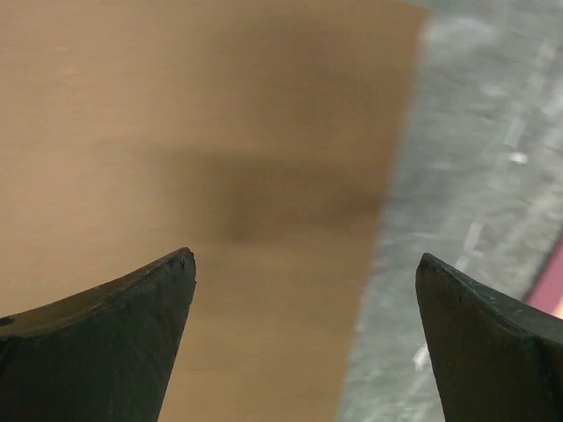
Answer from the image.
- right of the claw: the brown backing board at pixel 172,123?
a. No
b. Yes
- a.
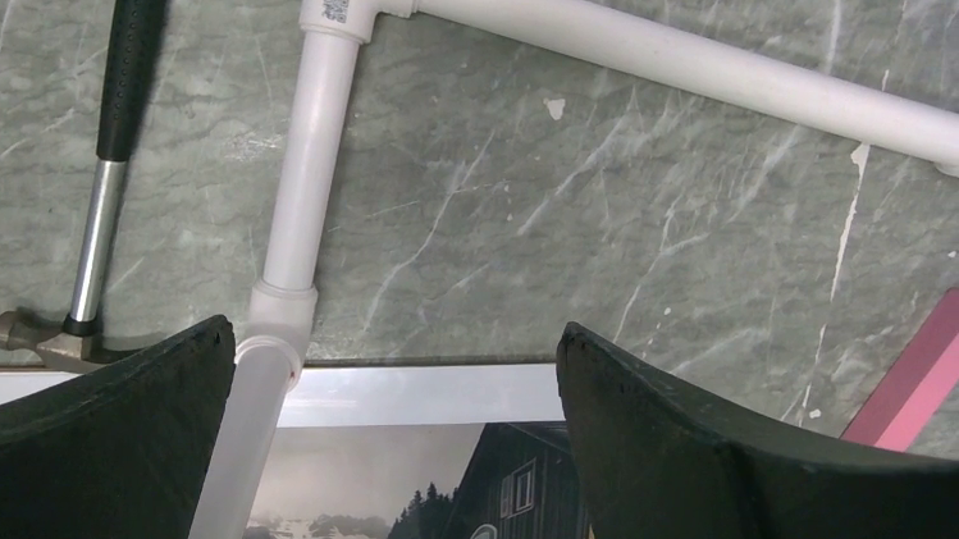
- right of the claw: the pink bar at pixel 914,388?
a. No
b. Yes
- b.
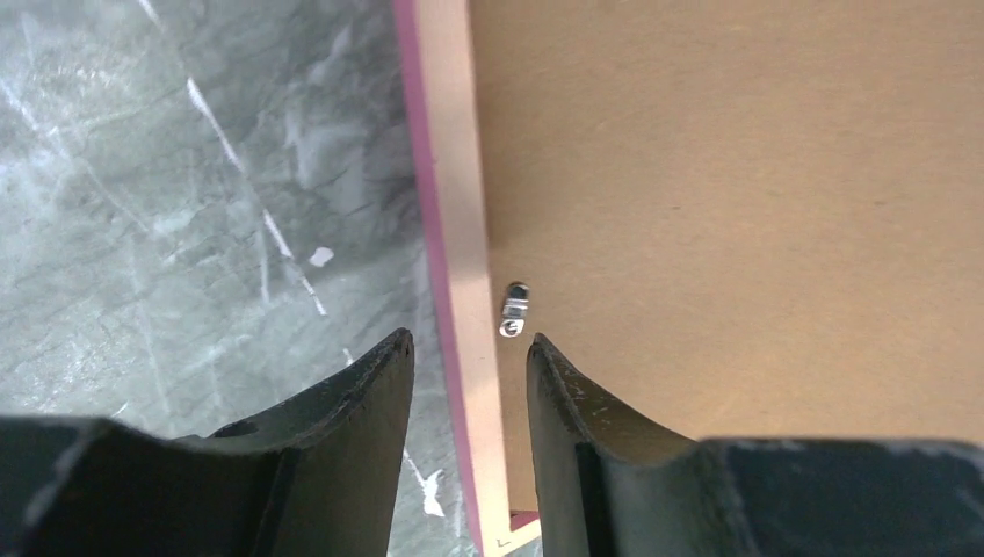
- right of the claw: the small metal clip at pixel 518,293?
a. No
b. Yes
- b.
